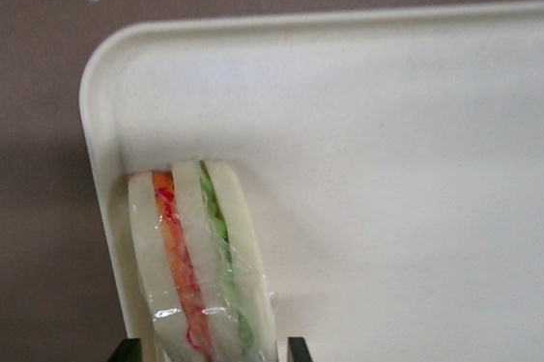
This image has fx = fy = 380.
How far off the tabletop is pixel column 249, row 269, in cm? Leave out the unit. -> 4.5
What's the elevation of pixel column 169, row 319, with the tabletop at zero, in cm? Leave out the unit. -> 5.7
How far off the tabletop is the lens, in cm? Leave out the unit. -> 18.6
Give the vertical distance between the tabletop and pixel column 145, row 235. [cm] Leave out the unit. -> 3.8
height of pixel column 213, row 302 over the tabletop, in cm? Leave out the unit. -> 5.5
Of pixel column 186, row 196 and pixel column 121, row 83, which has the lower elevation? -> pixel column 121, row 83
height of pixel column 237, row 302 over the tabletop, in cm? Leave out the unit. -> 5.4
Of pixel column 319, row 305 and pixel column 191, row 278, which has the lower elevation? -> pixel column 319, row 305
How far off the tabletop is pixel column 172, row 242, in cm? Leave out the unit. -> 3.9
